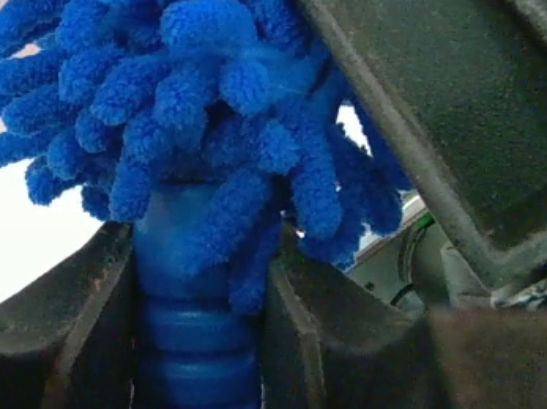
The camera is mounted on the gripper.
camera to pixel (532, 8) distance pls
around 7.4 cm
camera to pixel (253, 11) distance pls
around 9.9 cm
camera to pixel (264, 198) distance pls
around 11.0 cm
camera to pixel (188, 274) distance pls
around 10.8 cm
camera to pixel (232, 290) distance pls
around 11.1 cm
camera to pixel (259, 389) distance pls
around 11.9 cm
